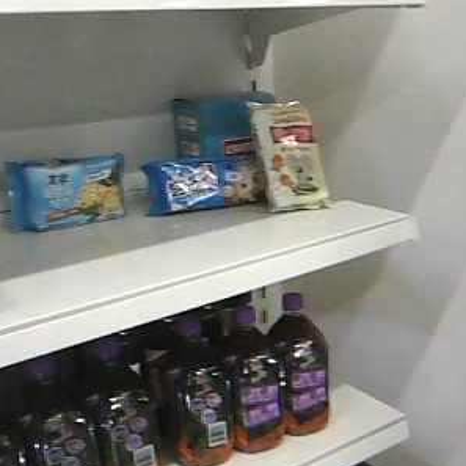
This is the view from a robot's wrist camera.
**Question:** To drag the blue snack bag at <54, 193> toward the centre of the photo, which way should it be pulled, right or left?
**Answer:** right

**Question:** Moving the blue snack bag at <54, 193> the least distance sideways to touch a side border, which border, left or right, would it touch?
**Answer:** left

